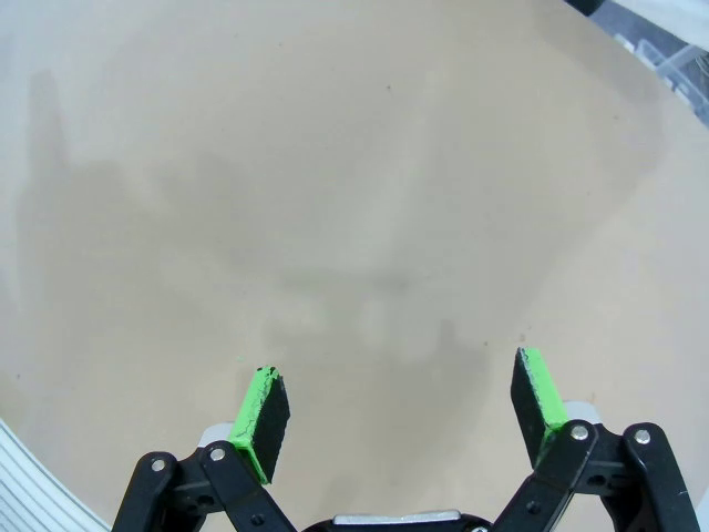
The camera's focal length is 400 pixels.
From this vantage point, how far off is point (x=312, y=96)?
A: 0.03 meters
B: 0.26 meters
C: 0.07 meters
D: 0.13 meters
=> B: 0.26 meters
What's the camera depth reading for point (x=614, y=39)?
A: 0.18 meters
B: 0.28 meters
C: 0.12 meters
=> B: 0.28 meters
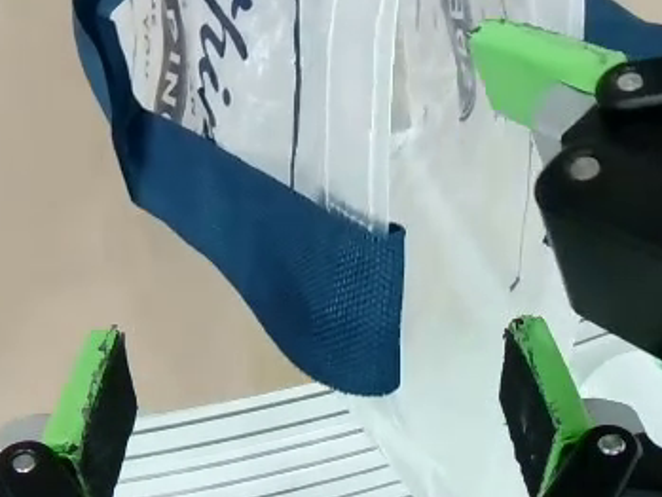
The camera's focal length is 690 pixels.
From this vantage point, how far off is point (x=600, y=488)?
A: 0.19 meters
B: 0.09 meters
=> B: 0.09 meters
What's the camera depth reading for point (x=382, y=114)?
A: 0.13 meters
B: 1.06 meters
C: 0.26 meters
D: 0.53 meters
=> A: 0.13 meters
